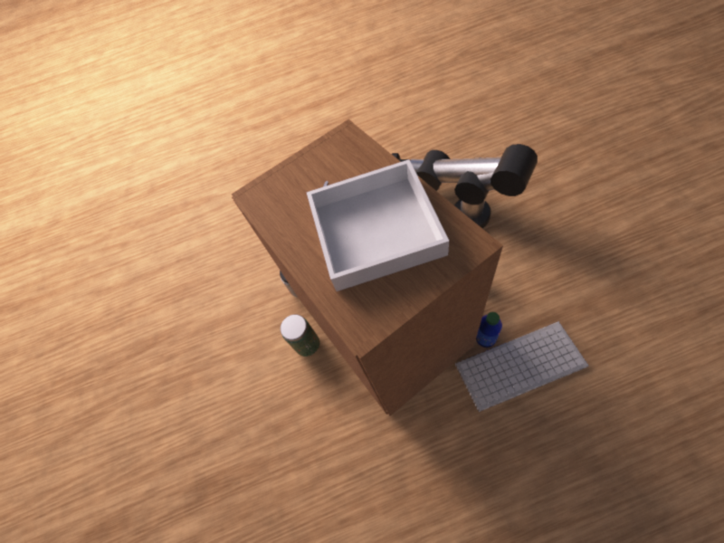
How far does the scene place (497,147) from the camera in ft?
4.606

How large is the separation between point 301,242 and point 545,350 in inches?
28.01

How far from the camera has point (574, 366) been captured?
0.997 m

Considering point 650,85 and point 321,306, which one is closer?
point 321,306

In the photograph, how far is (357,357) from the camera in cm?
60.0

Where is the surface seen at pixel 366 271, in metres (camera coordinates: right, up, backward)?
(0.006, 0.001, -0.617)

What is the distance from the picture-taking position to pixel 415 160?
4.126 feet

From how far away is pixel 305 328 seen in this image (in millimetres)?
1022

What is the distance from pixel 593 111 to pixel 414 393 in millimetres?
1192

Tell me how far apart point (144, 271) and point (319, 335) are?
68.2 cm

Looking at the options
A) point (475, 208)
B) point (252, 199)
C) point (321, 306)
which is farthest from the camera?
point (475, 208)

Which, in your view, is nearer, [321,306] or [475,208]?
[321,306]

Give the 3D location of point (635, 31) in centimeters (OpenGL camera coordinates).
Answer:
(109.7, 96.2, -159.3)

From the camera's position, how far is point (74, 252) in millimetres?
1458

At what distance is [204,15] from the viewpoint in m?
2.167

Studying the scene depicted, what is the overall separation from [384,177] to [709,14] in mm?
1802

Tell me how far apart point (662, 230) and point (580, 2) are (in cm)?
120.6

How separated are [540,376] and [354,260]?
2.092 ft

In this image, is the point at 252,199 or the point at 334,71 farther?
the point at 334,71

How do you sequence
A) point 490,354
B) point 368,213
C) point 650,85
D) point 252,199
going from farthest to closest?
point 650,85
point 490,354
point 252,199
point 368,213

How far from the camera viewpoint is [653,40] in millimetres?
1553

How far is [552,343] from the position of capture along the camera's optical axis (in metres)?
1.036

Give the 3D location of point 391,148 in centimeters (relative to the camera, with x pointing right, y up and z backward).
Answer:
(10.9, 45.5, -147.7)
